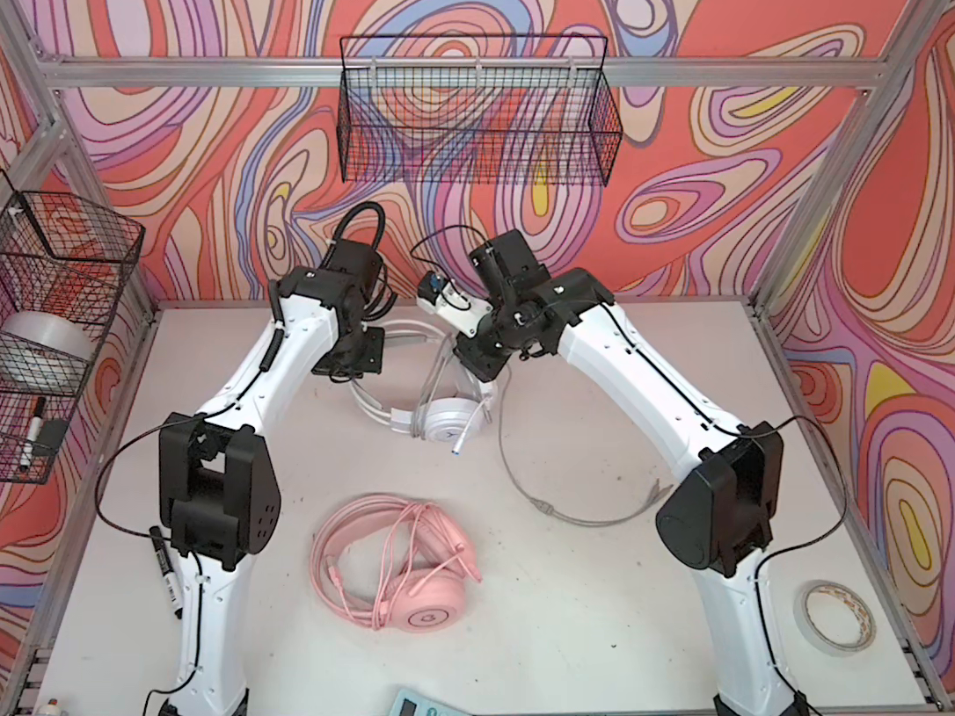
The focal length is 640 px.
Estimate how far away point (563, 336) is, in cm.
64.3
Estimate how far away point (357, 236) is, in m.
1.171
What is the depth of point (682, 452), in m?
0.563
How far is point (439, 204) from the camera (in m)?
1.128
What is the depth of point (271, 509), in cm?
60.0
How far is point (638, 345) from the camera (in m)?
0.611
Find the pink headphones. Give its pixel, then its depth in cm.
(440, 565), 77.4 cm
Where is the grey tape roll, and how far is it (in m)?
(41, 350), 0.712 m
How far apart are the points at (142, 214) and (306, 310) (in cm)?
60.7
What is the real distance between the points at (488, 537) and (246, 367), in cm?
48.5
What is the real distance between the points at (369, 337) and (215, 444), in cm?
33.0
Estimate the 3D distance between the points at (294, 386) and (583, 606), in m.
0.514
